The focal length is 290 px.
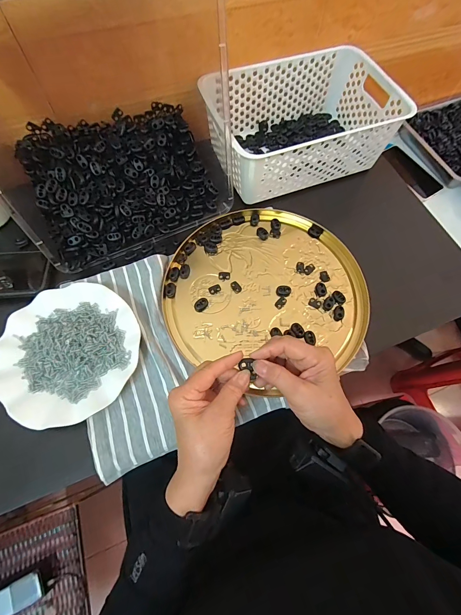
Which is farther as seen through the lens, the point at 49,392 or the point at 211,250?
the point at 211,250

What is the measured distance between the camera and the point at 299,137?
57.5cm

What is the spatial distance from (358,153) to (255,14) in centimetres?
26.0

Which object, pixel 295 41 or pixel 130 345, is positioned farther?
pixel 295 41

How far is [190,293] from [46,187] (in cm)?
25.3

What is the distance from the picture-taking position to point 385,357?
3.899 feet

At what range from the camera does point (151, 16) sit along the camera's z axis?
0.399 meters

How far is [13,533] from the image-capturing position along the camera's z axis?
67.2cm

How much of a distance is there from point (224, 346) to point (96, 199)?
0.953ft

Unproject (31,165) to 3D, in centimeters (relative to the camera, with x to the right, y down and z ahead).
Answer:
(-28.2, -20.1, 41.5)

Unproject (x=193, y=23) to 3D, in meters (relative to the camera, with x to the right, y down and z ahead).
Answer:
(-0.052, -0.404, 0.416)

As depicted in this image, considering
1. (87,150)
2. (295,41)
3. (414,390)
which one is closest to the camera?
(87,150)

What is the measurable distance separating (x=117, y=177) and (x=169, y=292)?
0.193 m

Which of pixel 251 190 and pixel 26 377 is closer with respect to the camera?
pixel 26 377

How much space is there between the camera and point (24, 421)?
347mm

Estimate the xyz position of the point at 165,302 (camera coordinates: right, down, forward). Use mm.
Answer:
(-97, -7, 435)

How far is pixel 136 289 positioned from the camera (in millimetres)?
442

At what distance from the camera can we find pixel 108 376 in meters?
0.381

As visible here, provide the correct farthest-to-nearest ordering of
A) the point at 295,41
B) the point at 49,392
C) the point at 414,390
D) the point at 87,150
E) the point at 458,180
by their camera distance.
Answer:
the point at 414,390, the point at 458,180, the point at 295,41, the point at 87,150, the point at 49,392

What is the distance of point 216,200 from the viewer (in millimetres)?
502

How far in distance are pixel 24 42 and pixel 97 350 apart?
40.6 centimetres

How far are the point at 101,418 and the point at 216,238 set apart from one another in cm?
30.7

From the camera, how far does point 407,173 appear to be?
728 mm
